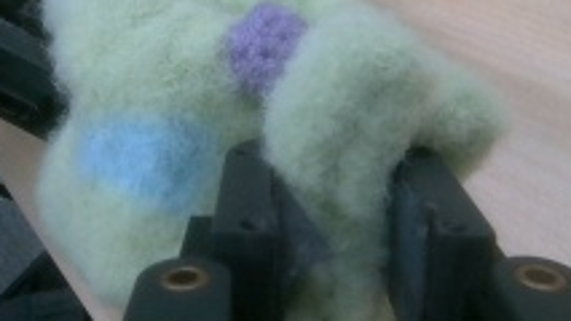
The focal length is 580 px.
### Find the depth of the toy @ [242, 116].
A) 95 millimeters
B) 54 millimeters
A) 95 millimeters

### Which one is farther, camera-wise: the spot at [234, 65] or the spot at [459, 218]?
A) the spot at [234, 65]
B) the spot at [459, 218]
A) the spot at [234, 65]

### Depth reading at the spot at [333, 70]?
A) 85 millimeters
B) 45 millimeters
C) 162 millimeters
A) 85 millimeters

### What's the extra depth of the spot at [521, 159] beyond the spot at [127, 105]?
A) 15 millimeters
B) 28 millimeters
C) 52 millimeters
C) 52 millimeters

